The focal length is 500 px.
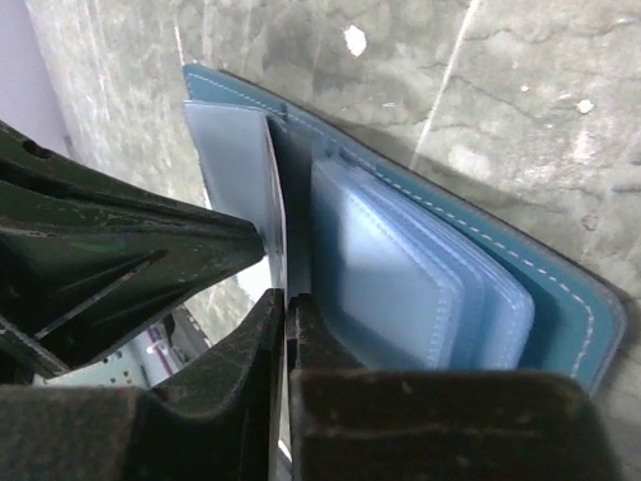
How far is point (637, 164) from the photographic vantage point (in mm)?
71

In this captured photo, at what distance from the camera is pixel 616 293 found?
8.1 cm

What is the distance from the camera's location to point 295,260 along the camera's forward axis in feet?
0.514

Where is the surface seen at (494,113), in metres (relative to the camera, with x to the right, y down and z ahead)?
(0.031, -0.023, 0.089)

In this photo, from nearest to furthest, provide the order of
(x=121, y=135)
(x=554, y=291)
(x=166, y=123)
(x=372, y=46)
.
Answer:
(x=554, y=291)
(x=372, y=46)
(x=166, y=123)
(x=121, y=135)

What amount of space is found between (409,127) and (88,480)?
3.69 inches

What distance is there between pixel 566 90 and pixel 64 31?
1.497 feet

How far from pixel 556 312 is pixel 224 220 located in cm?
11.9

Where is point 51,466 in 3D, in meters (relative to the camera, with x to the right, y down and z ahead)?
(-0.016, 0.014, 0.030)

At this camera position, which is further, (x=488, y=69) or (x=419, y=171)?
(x=419, y=171)

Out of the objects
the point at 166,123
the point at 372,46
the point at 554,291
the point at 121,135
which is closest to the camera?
the point at 554,291

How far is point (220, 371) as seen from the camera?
0.281 ft

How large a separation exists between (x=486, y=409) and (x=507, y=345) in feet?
0.195

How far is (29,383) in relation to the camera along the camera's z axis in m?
0.161

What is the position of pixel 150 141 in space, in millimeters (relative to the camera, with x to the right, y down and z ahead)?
(-102, -60, 297)

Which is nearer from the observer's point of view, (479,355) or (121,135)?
(479,355)

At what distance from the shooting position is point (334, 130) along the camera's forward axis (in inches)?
5.05

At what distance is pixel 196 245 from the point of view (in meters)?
0.166

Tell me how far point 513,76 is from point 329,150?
0.054 metres

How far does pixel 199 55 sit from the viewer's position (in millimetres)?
191

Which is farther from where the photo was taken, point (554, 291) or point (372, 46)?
point (372, 46)

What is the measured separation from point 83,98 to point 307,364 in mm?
452

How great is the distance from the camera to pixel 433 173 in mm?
107
